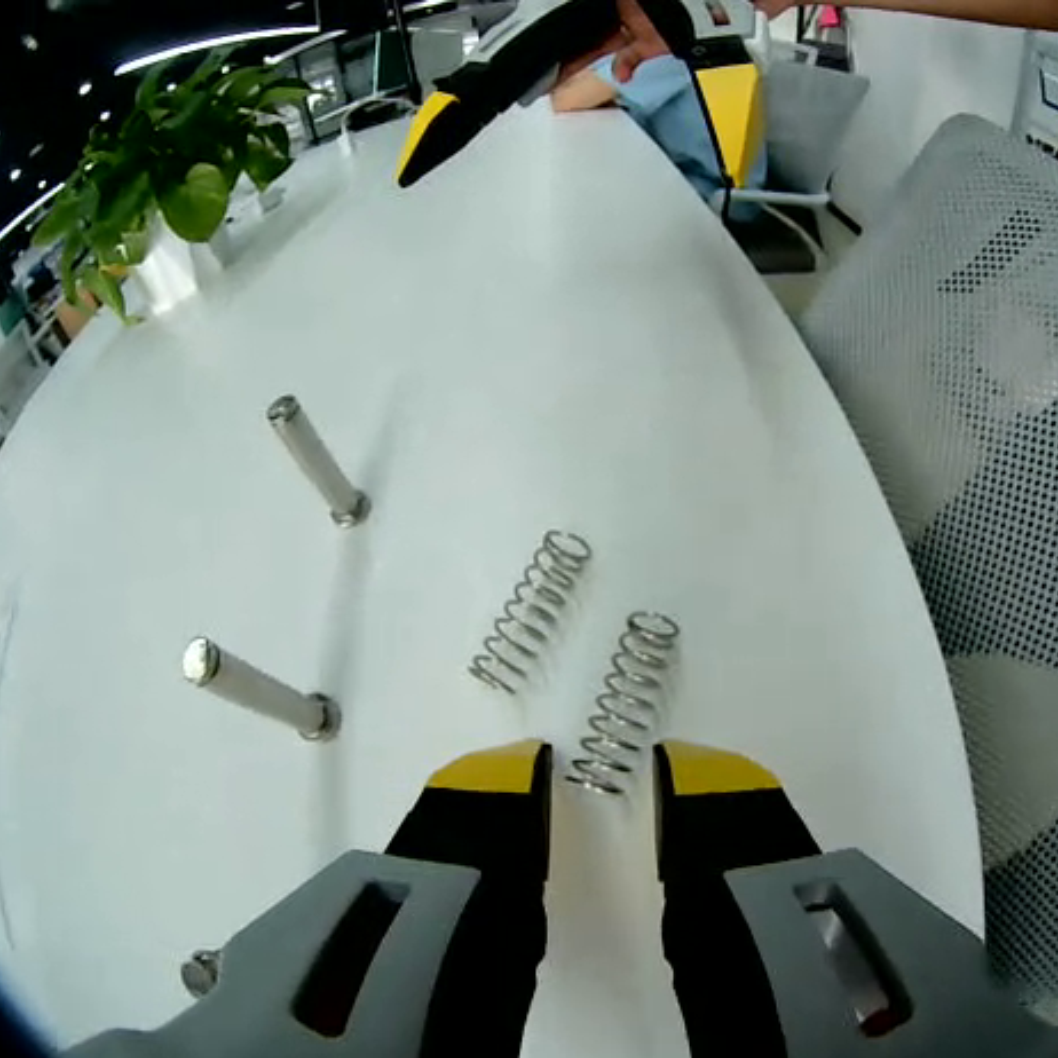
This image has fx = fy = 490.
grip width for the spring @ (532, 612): 1.7 cm
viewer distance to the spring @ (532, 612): 14.7 cm
